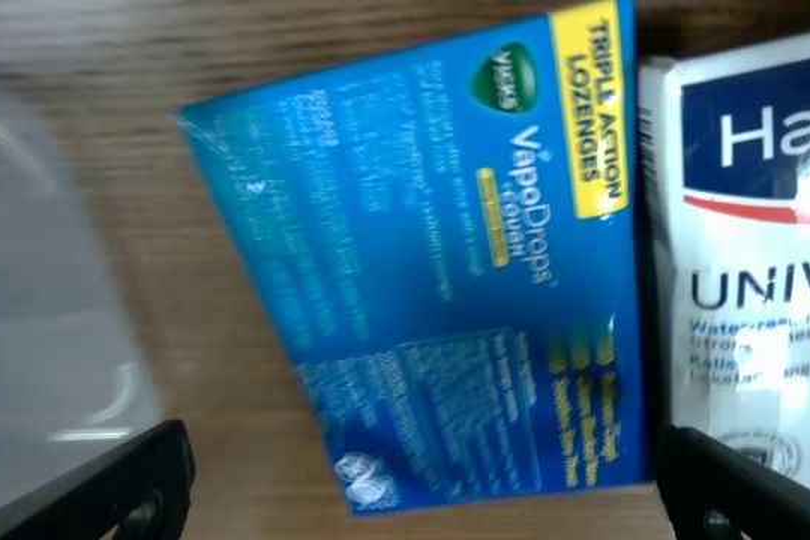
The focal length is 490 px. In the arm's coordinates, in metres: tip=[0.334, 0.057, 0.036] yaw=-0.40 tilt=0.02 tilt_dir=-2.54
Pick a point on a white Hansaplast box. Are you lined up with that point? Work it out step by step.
White Hansaplast box: pixel (794, 239)
Going straight down, the gripper lands at: (437, 390)
Offset right in the picture ≈ 0.062 m
Offset up in the picture ≈ 0.041 m
Picture right, in the arm's axes = (cos(yaw), sin(yaw)) = (cos(-0.40), sin(-0.40)) = (0.921, -0.389)
Picture up, in the arm's axes = (-sin(yaw), cos(yaw)) = (0.389, 0.921)
Move = offset right × picture right + offset up × picture up = 0.062 × (0.921, -0.389) + 0.041 × (0.389, 0.921) = (0.073, 0.014) m
Goal = tip + move = (0.334, 0.057) + (0.073, 0.014) = (0.407, 0.071) m
Distance to move = √(0.073² + 0.014²) = 0.074 m
Lined up (within 0.02 m)? 0.074 ≥ 0.02, so no
